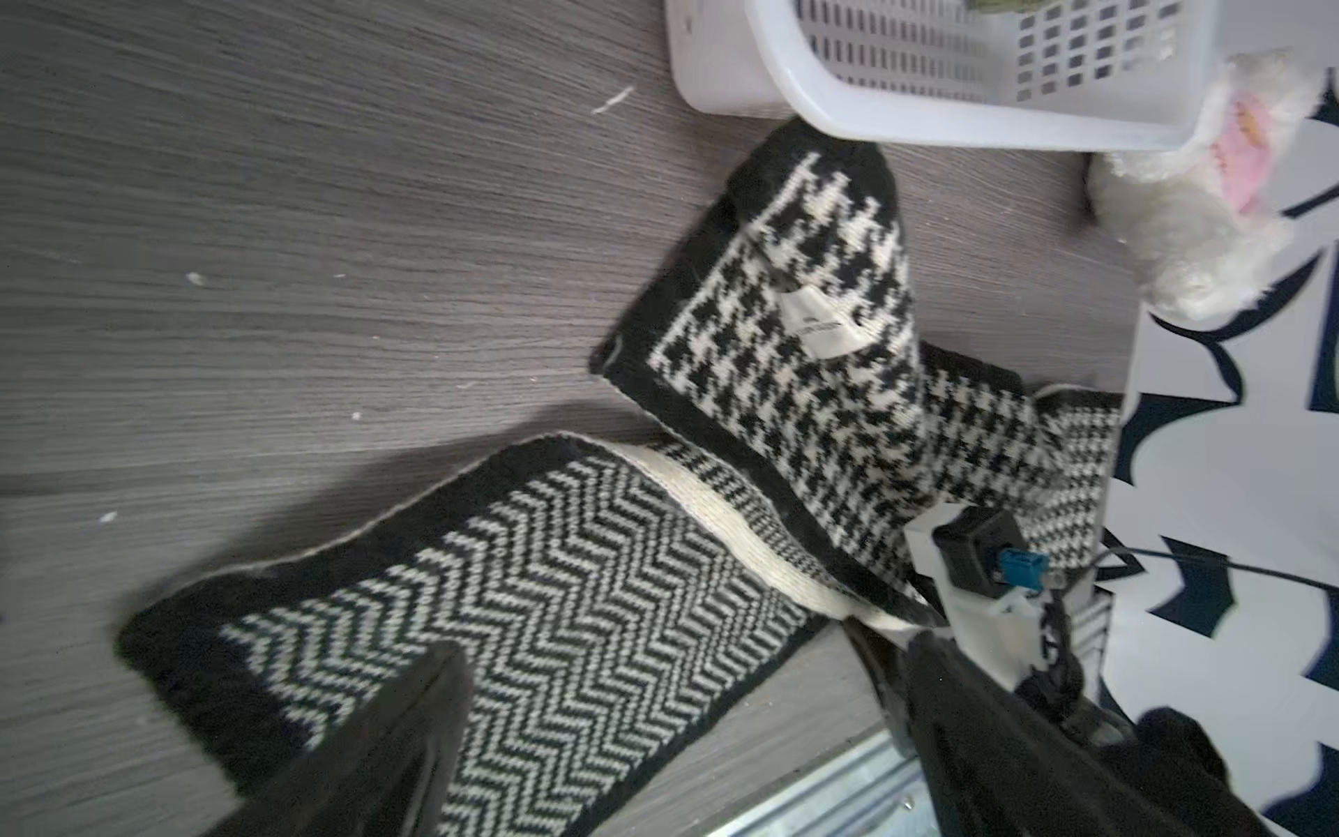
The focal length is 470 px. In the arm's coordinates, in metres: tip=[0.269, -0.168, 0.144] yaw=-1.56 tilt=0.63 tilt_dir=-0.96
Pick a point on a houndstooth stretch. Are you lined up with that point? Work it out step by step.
Houndstooth stretch: pixel (804, 340)
Spot straight below the gripper: (527, 498)
Error right in the image ≈ 0.145 m
Error up in the image ≈ 0.062 m
Image right, in the arm's axes = (cos(yaw), sin(yaw)) = (cos(-1.56), sin(-1.56)) = (0.011, -1.000)
Image up, in the arm's axes = (-sin(yaw), cos(yaw)) = (1.000, 0.011)
Move = error right × image right + error up × image up = 0.145 × (0.011, -1.000) + 0.062 × (1.000, 0.011) = (0.064, -0.144) m
Target = tip + move = (0.269, -0.168) + (0.064, -0.144) = (0.333, -0.312) m
Length of the move = √(0.064² + (-0.144)²) = 0.158 m
Lined up (within 0.02 m)? 0.158 ≥ 0.02, so no
